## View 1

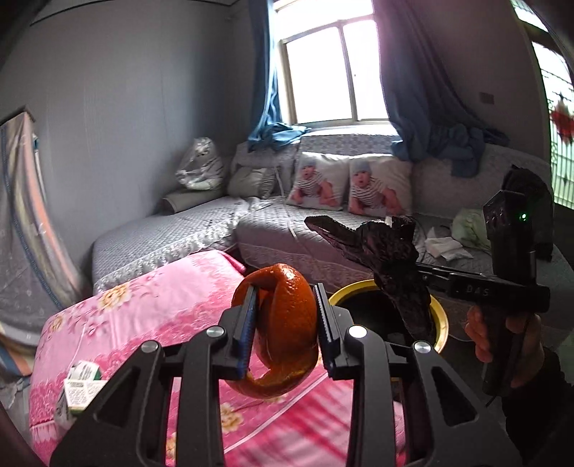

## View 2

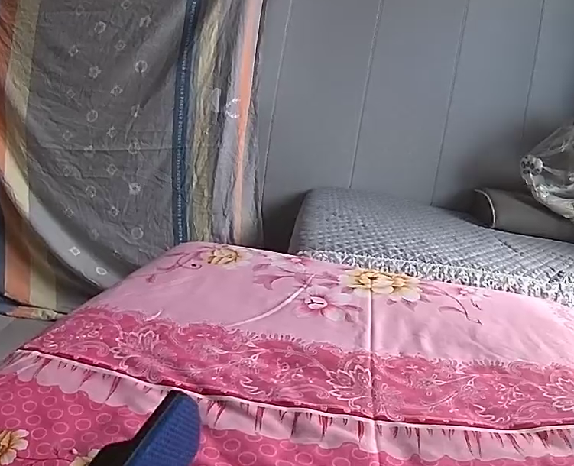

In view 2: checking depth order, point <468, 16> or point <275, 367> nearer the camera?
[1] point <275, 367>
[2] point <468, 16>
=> 1
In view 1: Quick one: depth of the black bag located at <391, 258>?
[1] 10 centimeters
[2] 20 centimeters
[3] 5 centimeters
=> 2
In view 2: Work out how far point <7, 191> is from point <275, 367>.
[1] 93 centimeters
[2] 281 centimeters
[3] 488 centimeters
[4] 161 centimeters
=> 4
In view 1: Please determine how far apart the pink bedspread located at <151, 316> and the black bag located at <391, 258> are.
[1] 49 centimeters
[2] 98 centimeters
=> 1
